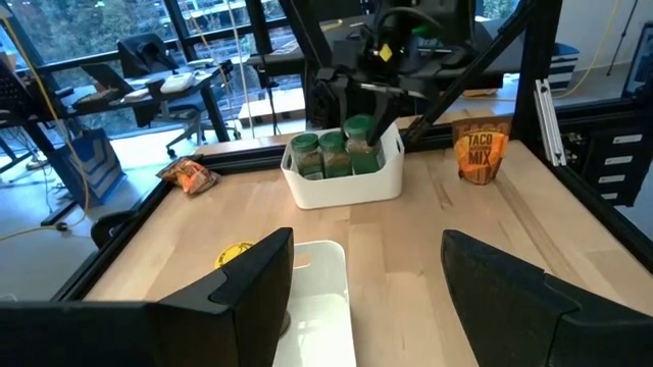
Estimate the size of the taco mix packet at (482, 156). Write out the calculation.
Actual size ≈ 10.6 cm
Edge pixels: (482, 118), (482, 184)
Apparent size = 184 − 118 = 66 px
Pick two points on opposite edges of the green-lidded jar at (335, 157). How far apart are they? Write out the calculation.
Actual size ≈ 7.1 cm
Edge pixels: (331, 133), (339, 177)
Apparent size = √((339 − 331)² + (177 − 133)²) = 45 px
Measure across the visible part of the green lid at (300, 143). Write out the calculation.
Actual size ≈ 4.3 cm
Edge pixels: (291, 143), (317, 143)
Apparent size = 317 − 291 = 26 px
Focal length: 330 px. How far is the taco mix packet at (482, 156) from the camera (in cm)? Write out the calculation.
Depth = focal length × actual size ÷ apparent size = 330 × 10.6 ÷ 66 = 53.0 cm
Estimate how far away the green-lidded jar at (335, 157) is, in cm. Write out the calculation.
Depth = focal length × actual size ÷ apparent size = 330 × 7.1 ÷ 45 = 52.1 cm
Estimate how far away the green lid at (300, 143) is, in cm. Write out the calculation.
Depth = focal length × actual size ÷ apparent size = 330 × 4.3 ÷ 26 = 54.6 cm
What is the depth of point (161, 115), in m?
2.876
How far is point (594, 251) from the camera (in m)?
0.389
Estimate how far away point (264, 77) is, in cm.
108.2
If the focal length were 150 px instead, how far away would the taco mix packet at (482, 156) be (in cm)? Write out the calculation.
Depth = focal length × actual size ÷ apparent size = 150 × 10.6 ÷ 66 = 24.1 cm
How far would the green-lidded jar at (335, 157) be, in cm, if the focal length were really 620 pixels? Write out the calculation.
Depth = focal length × actual size ÷ apparent size = 620 × 7.1 ÷ 45 = 97.8 cm
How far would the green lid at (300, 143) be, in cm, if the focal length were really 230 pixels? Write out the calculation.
Depth = focal length × actual size ÷ apparent size = 230 × 4.3 ÷ 26 = 38.0 cm
